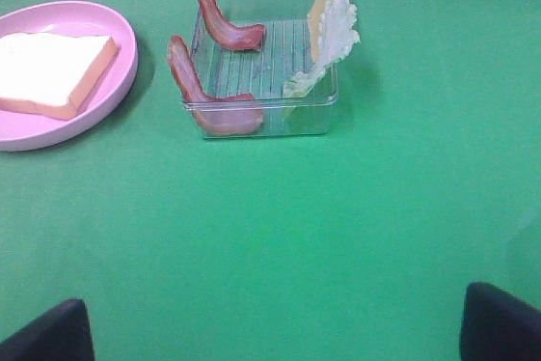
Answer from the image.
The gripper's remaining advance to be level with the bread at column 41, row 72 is 39.2 centimeters.
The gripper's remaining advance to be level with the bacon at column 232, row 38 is 43.5 centimeters.
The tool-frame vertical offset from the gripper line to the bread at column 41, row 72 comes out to 1.8 centimeters up.
